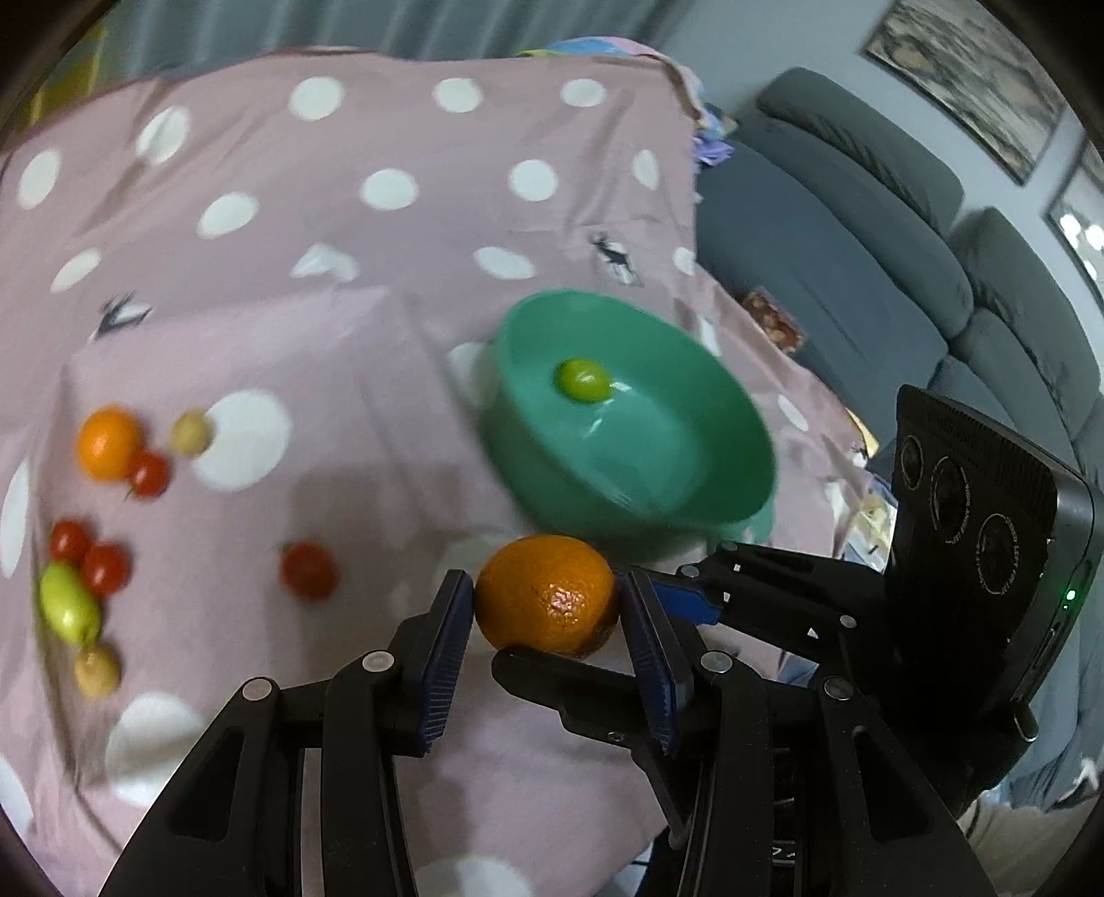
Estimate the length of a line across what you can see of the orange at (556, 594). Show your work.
True span ≈ 3.9 cm
Edge pixels: (476, 586), (616, 601)
Span in the image = √((616 - 476)² + (601 - 586)²) = 141 px
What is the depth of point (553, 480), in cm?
20.5
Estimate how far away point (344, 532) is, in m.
0.211
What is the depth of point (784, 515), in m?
0.387
